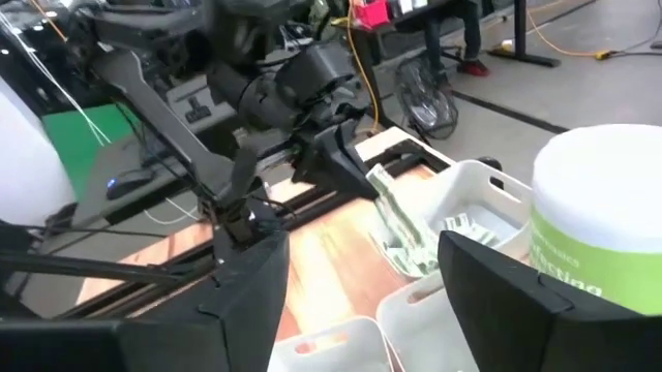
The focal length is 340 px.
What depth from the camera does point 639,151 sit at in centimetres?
22.7

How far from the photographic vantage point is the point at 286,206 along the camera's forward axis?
638 mm

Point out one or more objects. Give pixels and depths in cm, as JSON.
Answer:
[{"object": "strip", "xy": [391, 207], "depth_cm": 31.3}]

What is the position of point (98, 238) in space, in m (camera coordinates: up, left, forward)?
(-0.412, 1.872, 2.600)

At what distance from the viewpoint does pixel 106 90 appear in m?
0.476

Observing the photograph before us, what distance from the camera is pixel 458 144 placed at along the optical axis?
2.148 meters

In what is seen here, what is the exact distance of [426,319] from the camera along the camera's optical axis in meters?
0.384

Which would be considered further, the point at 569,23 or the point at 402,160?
the point at 569,23

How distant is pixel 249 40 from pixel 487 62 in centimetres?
328.6

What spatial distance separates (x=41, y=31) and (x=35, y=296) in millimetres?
2097

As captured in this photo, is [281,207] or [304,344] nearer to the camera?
[304,344]

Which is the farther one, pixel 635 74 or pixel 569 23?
pixel 569 23

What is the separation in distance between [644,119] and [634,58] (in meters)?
0.831

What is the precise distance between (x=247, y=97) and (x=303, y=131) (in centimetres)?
6.6

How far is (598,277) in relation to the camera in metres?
0.230

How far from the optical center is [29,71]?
277.7 centimetres

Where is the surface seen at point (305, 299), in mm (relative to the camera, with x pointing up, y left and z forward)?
(-165, 46, 486)

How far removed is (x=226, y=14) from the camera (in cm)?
26.3
